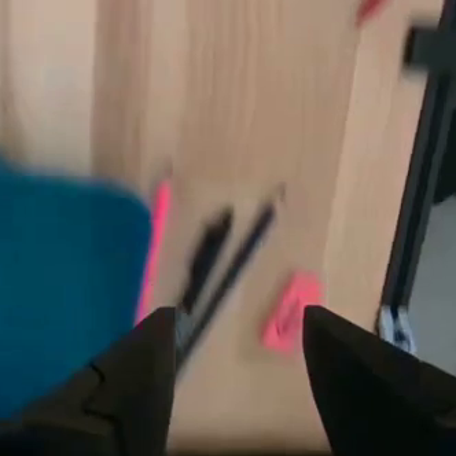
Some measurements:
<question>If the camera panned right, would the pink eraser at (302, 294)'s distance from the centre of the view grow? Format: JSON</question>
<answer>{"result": "no"}</answer>
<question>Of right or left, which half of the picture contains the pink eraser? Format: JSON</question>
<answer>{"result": "right"}</answer>
